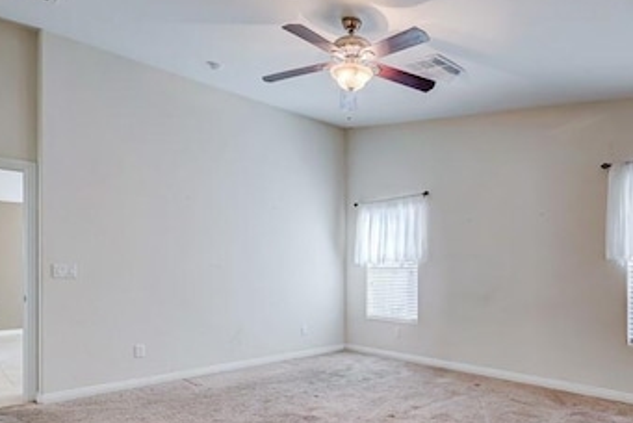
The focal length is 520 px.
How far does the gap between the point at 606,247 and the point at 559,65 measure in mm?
1634

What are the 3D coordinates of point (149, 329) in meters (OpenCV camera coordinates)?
(-1.54, 1.12, 4.99)

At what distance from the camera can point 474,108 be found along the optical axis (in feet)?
17.1

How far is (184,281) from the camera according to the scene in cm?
527

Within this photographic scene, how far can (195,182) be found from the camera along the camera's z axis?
5413 mm

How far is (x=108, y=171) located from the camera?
4861 millimetres

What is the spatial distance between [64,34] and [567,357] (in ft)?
16.7

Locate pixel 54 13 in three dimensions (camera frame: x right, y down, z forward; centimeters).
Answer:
(-181, -136, 406)

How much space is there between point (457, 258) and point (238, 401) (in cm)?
271

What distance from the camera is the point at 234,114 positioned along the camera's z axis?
5.72 metres

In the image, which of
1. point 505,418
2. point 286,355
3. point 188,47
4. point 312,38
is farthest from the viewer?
point 286,355

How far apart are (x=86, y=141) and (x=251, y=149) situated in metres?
1.67

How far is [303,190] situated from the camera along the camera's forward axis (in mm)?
6359

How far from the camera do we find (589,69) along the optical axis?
384cm

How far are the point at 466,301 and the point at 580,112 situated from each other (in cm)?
216

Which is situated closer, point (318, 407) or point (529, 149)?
point (318, 407)

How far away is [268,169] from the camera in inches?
236

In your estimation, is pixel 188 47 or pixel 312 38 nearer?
pixel 312 38

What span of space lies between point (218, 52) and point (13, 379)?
3.88 meters

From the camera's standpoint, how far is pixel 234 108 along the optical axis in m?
5.72

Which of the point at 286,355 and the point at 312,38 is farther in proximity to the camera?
the point at 286,355

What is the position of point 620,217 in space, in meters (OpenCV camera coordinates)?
(2.61, 0.06, 4.21)

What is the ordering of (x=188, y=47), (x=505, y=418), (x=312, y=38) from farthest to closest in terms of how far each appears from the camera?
1. (x=188, y=47)
2. (x=505, y=418)
3. (x=312, y=38)
